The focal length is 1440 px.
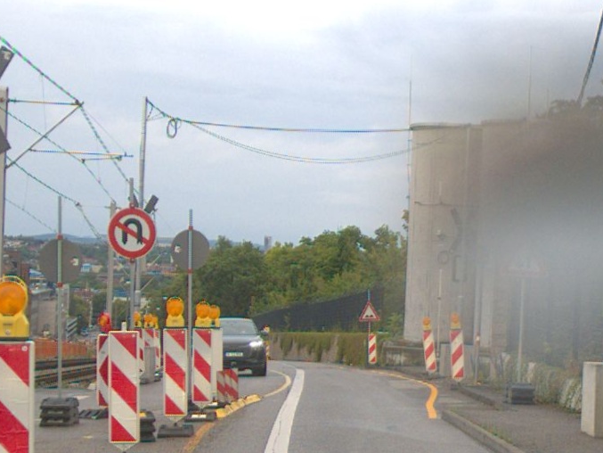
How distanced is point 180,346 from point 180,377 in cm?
37

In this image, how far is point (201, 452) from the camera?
16.6 m

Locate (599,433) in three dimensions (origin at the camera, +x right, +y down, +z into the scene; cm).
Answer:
(356, 236, 1689)

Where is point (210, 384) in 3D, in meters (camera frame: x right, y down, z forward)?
(-1.33, 2.22, 21.23)

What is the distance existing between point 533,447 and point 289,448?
2944mm

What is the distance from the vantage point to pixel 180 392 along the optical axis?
1804 centimetres

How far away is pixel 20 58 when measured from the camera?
59.1 feet

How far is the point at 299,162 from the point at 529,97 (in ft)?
55.3

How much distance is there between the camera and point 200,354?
69.8 ft

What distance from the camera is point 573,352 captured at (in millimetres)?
23991

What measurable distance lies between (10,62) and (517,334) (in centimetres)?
1555

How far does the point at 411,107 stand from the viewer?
57.2 metres

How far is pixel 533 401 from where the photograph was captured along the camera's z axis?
2419cm

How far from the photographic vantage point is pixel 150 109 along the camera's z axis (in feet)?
120

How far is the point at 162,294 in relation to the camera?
17698 mm

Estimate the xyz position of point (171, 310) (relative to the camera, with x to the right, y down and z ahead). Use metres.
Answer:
(-1.59, 0.99, 17.86)
